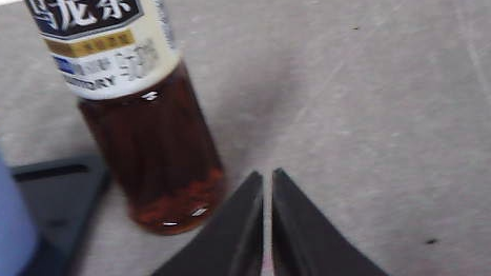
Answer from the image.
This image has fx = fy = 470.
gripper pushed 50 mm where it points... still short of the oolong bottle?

Yes.

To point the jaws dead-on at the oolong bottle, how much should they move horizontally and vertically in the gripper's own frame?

70 mm to the left, 0 mm up.

